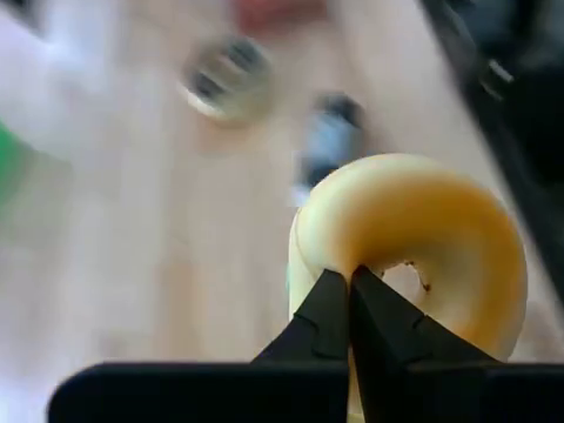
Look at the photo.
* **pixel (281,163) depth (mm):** 312
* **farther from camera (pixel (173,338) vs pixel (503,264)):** pixel (173,338)
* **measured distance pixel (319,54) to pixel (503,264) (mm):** 293
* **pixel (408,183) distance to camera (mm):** 109
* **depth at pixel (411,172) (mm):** 111
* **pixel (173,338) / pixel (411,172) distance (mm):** 226
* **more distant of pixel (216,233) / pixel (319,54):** pixel (319,54)
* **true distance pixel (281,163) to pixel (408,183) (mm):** 208
